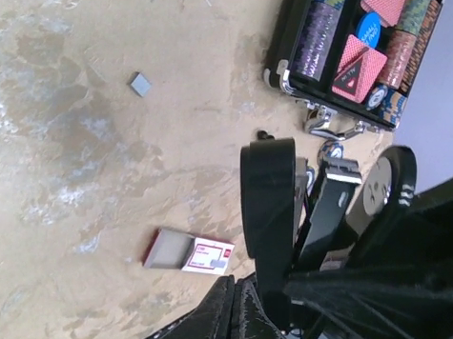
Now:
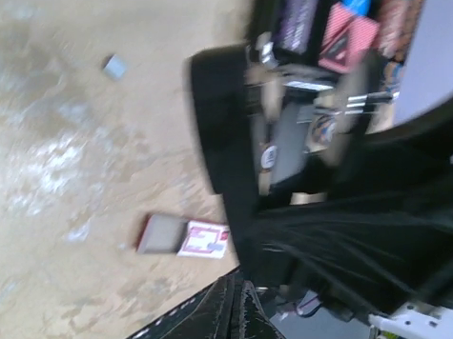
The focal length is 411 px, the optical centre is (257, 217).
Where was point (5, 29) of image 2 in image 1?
[40, 41]
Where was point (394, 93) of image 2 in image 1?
[396, 123]
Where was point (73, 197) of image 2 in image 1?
[88, 209]
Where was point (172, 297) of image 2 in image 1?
[171, 311]
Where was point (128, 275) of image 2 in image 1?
[131, 289]
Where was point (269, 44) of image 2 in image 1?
[287, 71]
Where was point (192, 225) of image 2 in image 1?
[198, 241]
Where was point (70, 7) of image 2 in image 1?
[103, 23]
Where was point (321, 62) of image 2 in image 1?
[333, 89]
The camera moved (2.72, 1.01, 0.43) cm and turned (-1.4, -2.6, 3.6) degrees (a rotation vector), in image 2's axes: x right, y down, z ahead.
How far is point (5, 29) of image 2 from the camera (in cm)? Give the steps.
Match in image 1: (40, 41)
Lens distortion: small
With the camera's turn undone = (40, 41) rotated by (1.4, 2.6, -3.6) degrees = (51, 47)
Disparity in x = 51 - 5 = 46 px
Pixels from centre = 51 - 257 = -206 px
Depth = (focal length * move right - pixels from centre * move ahead) / disparity = (411 * 2.72 - (-206) * 0.43) / 46 = (1117.92 - (-88.58)) / 46 = 1206.5 / 46 = 26.2 cm
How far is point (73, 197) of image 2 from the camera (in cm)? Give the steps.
Match in image 1: (88, 209)
Lens distortion: small
With the camera's turn undone = (88, 209) rotated by (1.4, 2.6, -3.6) degrees = (109, 209)
Disparity in x = 109 - 73 = 36 px
Pixels from centre = 109 - 257 = -148 px
Depth = (focal length * move right - pixels from centre * move ahead) / disparity = (411 * 2.72 - (-148) * 0.43) / 36 = (1117.92 - (-63.64)) / 36 = 1181.56 / 36 = 32.8 cm
